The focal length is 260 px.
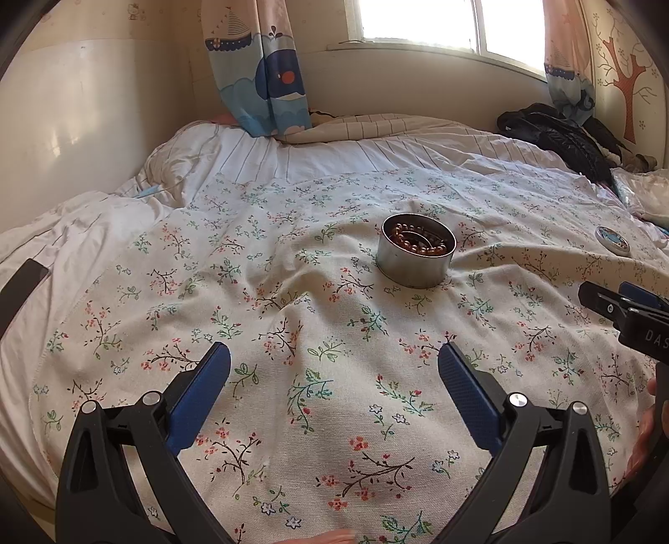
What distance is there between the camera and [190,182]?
543 mm

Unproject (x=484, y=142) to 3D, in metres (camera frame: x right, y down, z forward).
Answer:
(0.529, -0.452, 0.698)

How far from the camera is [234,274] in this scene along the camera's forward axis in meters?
0.325

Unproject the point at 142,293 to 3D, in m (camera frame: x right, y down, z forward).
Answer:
(-0.246, 0.027, 0.267)

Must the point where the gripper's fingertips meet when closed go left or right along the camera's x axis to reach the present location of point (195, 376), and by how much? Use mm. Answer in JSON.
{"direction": "left", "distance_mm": 49}

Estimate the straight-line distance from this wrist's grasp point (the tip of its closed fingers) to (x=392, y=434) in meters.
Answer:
0.083

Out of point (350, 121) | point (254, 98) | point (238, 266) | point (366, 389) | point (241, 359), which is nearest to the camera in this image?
point (366, 389)

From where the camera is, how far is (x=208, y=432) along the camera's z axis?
0.528 feet

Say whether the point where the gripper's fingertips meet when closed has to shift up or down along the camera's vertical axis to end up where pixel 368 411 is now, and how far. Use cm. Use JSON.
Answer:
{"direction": "down", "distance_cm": 6.1}

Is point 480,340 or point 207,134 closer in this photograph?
point 480,340

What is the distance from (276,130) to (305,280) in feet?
2.662

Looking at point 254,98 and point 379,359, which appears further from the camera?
point 254,98

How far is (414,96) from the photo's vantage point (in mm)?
908

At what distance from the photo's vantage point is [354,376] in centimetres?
19.7

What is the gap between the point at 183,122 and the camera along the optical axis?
2.834 ft

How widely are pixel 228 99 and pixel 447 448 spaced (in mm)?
1084

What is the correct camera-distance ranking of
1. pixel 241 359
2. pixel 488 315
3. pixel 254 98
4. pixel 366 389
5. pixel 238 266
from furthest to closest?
1. pixel 254 98
2. pixel 238 266
3. pixel 488 315
4. pixel 241 359
5. pixel 366 389

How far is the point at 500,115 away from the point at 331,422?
1429mm

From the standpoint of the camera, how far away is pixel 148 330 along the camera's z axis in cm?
21.5

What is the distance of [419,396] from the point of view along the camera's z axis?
0.610ft

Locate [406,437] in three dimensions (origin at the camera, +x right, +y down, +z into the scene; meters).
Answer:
(0.049, 0.109, 0.140)

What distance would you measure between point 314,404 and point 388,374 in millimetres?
74

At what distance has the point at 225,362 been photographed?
0.102m

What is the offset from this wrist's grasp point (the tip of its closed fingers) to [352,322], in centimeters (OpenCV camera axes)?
(2.0, 1.4, 11.9)

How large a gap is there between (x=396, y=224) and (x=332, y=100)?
92.8 centimetres

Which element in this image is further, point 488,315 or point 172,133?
point 172,133

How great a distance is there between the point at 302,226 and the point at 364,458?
12.83 inches
